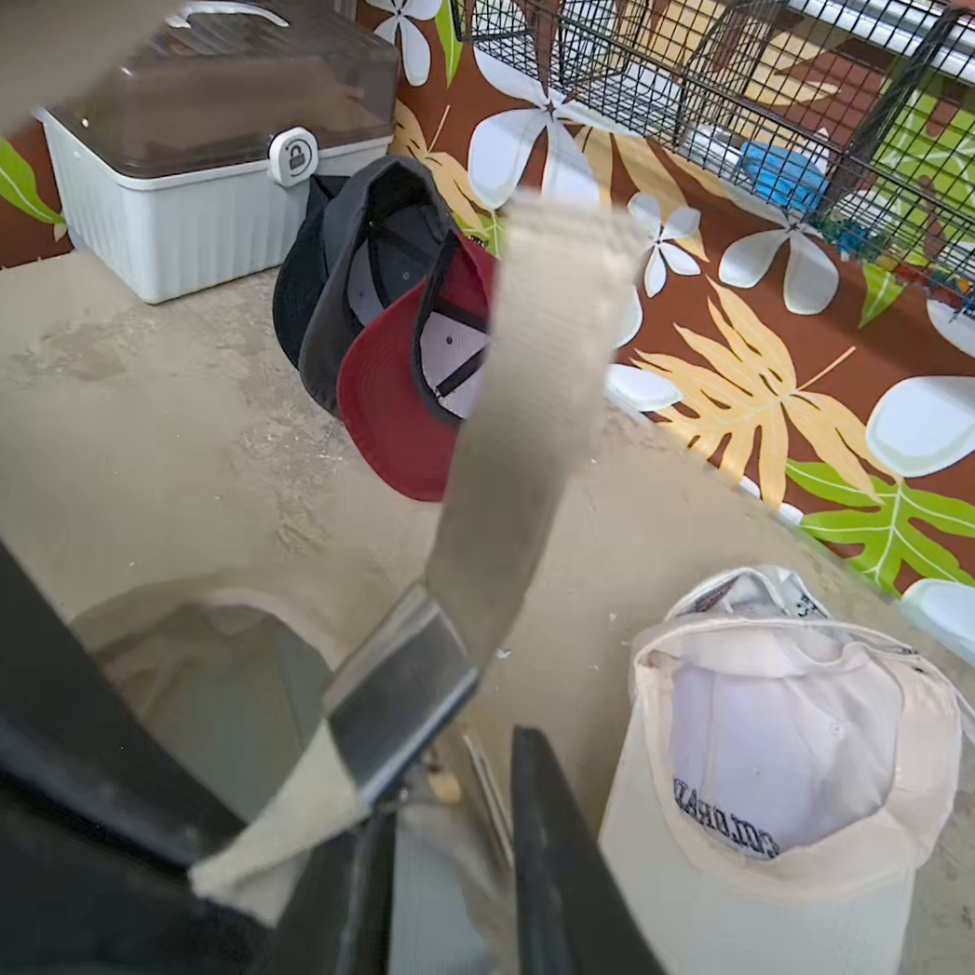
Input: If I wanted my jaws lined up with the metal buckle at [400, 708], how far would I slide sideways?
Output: 0.7 cm to the left
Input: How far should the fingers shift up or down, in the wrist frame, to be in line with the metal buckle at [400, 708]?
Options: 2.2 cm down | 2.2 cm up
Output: 2.2 cm up
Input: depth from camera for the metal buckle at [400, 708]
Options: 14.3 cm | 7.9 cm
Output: 7.9 cm
